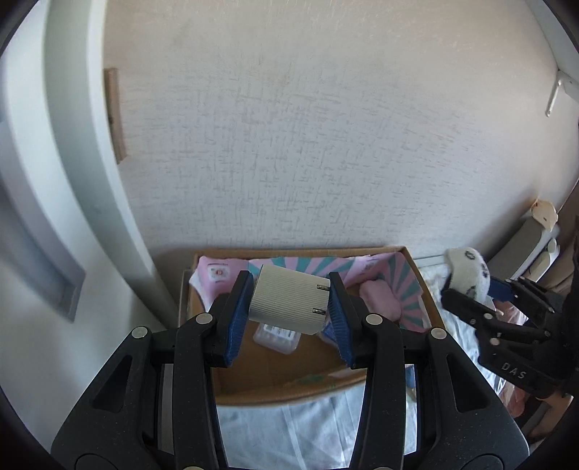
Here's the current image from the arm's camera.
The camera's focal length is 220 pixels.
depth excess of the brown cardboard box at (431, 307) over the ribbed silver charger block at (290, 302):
16.3 centimetres
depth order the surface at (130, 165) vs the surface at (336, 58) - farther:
The surface at (130, 165)
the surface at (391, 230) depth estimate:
32.4 centimetres
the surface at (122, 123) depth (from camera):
13.8 centimetres
